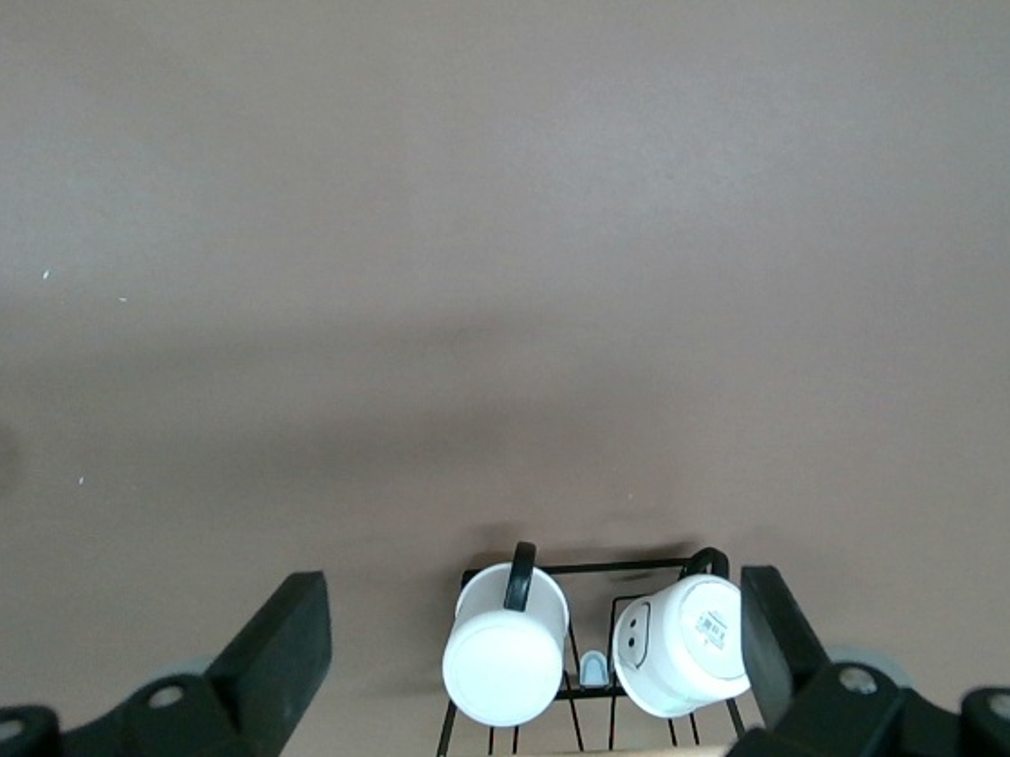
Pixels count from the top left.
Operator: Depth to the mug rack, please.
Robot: 22.7 inches.
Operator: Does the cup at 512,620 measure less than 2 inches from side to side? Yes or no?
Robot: No.
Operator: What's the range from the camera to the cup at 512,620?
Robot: 19.7 inches.
